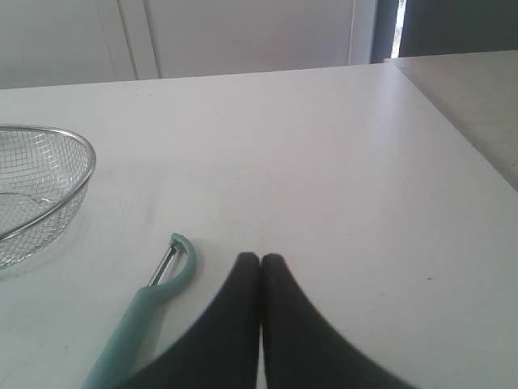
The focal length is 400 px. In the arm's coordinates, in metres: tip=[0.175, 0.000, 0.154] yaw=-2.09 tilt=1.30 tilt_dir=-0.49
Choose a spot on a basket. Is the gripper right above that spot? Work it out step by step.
Basket: at (77, 190)
Spot straight below the gripper: below the image
Gap right in the image ≈ -0.152 m
Gap up in the image ≈ 0.178 m
Image right, in the arm's axes = (cos(yaw), sin(yaw)) = (cos(-2.09), sin(-2.09)) = (-0.496, -0.868)
Image up, in the arm's axes = (-sin(yaw), cos(yaw)) = (0.868, -0.496)
Move = gap right × image right + gap up × image up = -0.152 × (-0.496, -0.868) + 0.178 × (0.868, -0.496) = (0.230, 0.044) m
New position = tip + move = (0.175, 0.000) + (0.230, 0.044) = (0.405, 0.044) m
Distance to move = √(0.230² + 0.044²) = 0.234 m
Lined up (within 0.02 m)? 0.234 ≥ 0.02, so no
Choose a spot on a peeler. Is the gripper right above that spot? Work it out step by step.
Peeler: at (154, 296)
Spot straight below the gripper: below the image
Gap right in the image ≈ -0.088 m
Gap up in the image ≈ 0.114 m
Image right, in the arm's axes = (cos(yaw), sin(yaw)) = (cos(-2.09), sin(-2.09)) = (-0.496, -0.868)
Image up, in the arm's axes = (-sin(yaw), cos(yaw)) = (0.868, -0.496)
Move = gap right × image right + gap up × image up = -0.088 × (-0.496, -0.868) + 0.114 × (0.868, -0.496) = (0.143, 0.020) m
New position = tip + move = (0.175, 0.000) + (0.143, 0.020) = (0.318, 0.020) m
Distance to move = √(0.143² + 0.020²) = 0.144 m
Lined up (within 0.02 m)? 0.144 ≥ 0.02, so no
